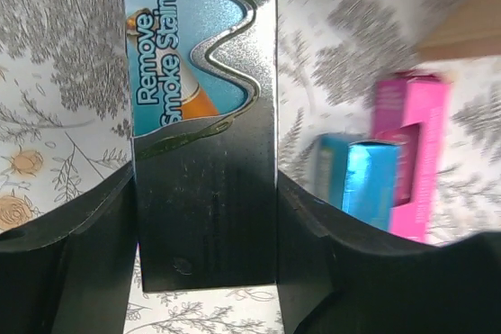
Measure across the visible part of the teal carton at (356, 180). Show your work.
Actual size ≈ 5.9 cm
Edge pixels: (315, 175), (395, 185)
Size in the image = √((395 − 315)² + (185 − 175)²) = 81 px
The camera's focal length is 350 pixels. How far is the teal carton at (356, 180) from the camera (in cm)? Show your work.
Distance from the camera = focal length × actual size / size in the image = 350 × 5.9 / 81 = 25.5 cm
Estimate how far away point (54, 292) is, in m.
0.066
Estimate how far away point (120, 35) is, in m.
0.249
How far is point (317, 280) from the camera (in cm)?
7.7
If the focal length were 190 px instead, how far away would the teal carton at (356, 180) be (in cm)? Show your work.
Distance from the camera = focal length × actual size / size in the image = 190 × 5.9 / 81 = 13.8 cm
